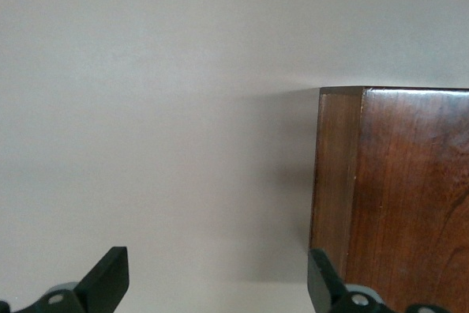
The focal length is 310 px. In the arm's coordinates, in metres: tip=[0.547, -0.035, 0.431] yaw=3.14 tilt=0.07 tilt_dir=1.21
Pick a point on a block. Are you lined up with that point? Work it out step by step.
Block: at (400, 204)
Spot straight below the gripper: (237, 147)
Error right in the image ≈ 0.216 m
Error up in the image ≈ -0.048 m
Image right, in the arm's axes = (cos(yaw), sin(yaw)) = (cos(3.14), sin(3.14)) = (-1.000, 0.002)
Image up, in the arm's axes = (-sin(yaw), cos(yaw)) = (-0.002, -1.000)
Move = error right × image right + error up × image up = 0.216 × (-1.000, 0.002) + (-0.048) × (-0.002, -1.000) = (-0.216, 0.048) m
Goal = tip + move = (0.547, -0.035) + (-0.216, 0.048) = (0.331, 0.013) m
Length of the move = √((-0.216)² + 0.048²) = 0.221 m
Lined up (within 0.02 m)? 0.221 ≥ 0.02, so no
